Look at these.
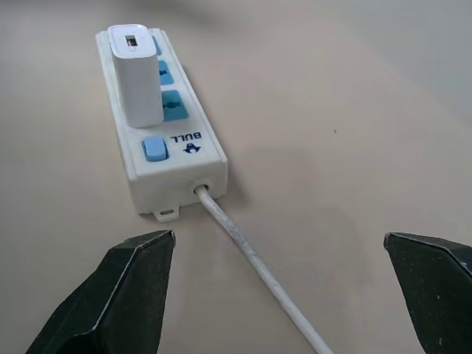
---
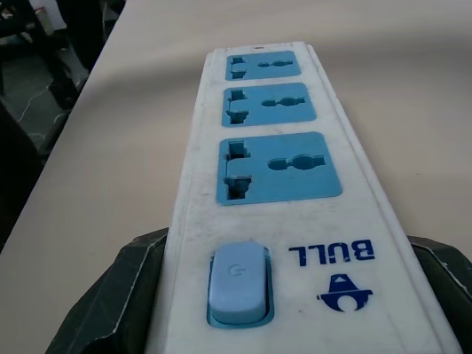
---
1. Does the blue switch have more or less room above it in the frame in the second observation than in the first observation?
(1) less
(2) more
2
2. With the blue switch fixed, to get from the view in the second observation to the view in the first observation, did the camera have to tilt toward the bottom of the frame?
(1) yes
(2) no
1
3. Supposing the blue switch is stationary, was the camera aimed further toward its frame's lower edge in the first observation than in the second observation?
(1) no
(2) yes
2
